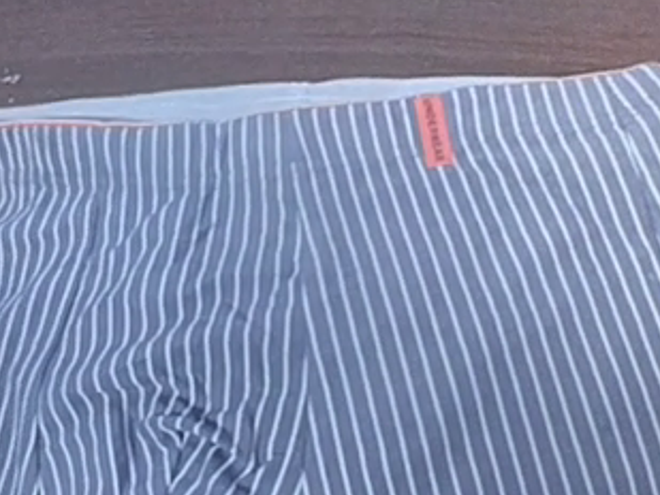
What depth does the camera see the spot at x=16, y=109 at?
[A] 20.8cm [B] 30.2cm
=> B
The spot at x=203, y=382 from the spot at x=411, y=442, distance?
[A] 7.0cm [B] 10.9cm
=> A
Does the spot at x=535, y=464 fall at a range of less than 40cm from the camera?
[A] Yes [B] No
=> A
